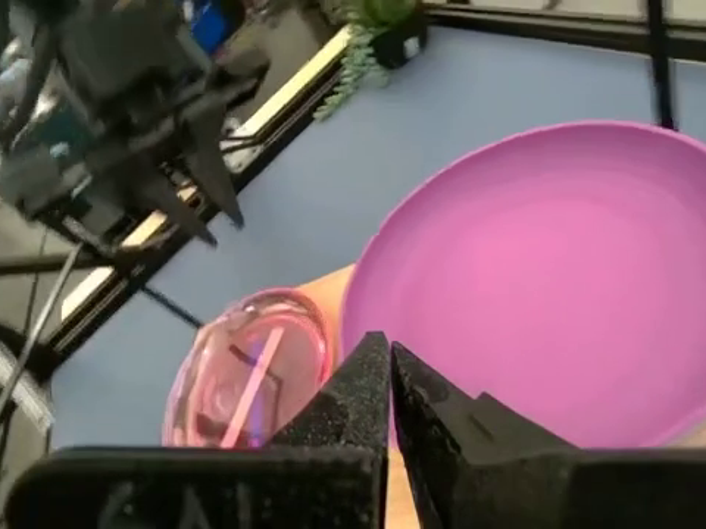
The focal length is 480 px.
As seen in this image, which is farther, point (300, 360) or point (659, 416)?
point (300, 360)

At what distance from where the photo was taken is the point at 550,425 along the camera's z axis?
0.196 meters

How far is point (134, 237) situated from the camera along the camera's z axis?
2.469 ft

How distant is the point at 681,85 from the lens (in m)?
0.366

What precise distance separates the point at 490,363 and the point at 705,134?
0.788 ft

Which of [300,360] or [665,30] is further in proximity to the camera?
[300,360]

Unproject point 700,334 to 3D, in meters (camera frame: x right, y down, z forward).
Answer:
(0.129, 0.026, 0.181)

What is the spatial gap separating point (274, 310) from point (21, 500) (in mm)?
339

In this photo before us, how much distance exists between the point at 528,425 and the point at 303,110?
0.645 m

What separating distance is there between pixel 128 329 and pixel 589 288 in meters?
0.564

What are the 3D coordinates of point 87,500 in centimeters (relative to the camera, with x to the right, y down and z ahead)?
(-2.1, 1.8, 3.6)

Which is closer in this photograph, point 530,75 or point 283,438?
point 283,438

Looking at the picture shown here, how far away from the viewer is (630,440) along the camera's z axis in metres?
0.169

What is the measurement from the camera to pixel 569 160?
0.264 meters

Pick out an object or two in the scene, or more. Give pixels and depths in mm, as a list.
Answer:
- purple plate (568, 279): 238 mm

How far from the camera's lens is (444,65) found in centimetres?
55.5

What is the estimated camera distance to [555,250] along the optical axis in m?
0.251

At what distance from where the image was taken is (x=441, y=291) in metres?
0.277
